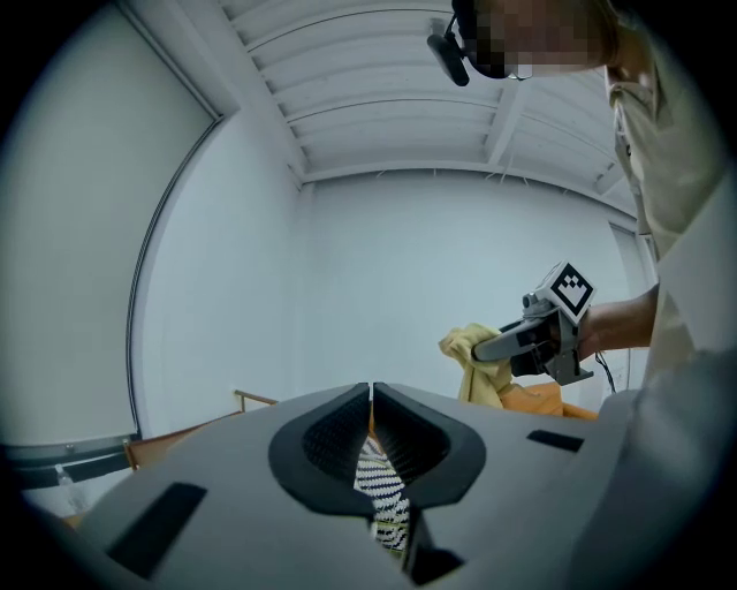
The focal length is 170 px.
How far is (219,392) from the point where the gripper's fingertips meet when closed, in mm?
1213

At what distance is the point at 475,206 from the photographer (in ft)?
4.86

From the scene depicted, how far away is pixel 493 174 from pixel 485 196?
0.41 meters

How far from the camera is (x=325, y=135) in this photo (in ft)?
4.53

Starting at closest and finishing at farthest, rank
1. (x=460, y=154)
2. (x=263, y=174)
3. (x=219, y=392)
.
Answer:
1. (x=219, y=392)
2. (x=263, y=174)
3. (x=460, y=154)

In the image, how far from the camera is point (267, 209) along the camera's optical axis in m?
1.27

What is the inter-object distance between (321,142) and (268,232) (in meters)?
1.16

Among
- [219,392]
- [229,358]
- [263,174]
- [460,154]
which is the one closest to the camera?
[219,392]

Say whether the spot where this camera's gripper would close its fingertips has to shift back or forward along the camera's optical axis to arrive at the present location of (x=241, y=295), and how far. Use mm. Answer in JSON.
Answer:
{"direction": "forward", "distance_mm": 914}

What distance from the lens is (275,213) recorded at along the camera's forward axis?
54.48 inches

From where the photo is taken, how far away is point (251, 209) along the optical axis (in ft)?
3.58

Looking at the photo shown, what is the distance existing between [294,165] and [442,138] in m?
1.58

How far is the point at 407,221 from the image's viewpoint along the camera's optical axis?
5.089 feet

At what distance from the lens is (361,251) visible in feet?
5.10

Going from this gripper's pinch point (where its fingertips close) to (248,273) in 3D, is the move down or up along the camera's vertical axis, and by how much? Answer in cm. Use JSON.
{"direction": "up", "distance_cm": 20.1}

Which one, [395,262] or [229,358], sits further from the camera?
[395,262]

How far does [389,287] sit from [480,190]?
4.819ft

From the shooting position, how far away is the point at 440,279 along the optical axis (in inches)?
55.17

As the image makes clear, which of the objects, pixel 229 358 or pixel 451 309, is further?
pixel 451 309

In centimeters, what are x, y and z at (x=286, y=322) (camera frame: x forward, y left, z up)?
(145.7, 74.0, -24.9)

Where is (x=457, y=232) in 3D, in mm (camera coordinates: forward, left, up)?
(1458, -827, 579)

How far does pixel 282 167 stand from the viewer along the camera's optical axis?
4.634ft

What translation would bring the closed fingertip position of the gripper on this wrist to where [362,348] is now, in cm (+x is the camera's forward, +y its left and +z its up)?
(126.9, 6.2, -39.2)

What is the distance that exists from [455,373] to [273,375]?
58.18 inches

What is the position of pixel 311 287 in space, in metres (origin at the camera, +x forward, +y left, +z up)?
(1.554, 0.529, 0.063)

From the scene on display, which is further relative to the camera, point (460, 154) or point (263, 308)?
point (460, 154)

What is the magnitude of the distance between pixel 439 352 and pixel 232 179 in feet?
6.53
